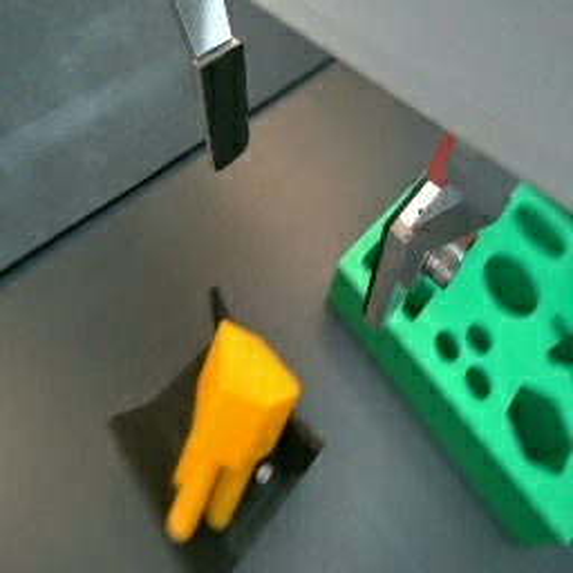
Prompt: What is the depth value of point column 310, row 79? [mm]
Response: 497 mm.

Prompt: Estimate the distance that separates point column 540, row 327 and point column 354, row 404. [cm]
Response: 17.6 cm.

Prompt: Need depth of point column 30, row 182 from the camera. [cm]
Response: 33.5 cm.

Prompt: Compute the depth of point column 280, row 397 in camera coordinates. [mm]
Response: 218 mm.

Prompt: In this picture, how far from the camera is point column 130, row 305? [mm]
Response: 336 mm.

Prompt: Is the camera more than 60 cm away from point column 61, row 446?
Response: No.

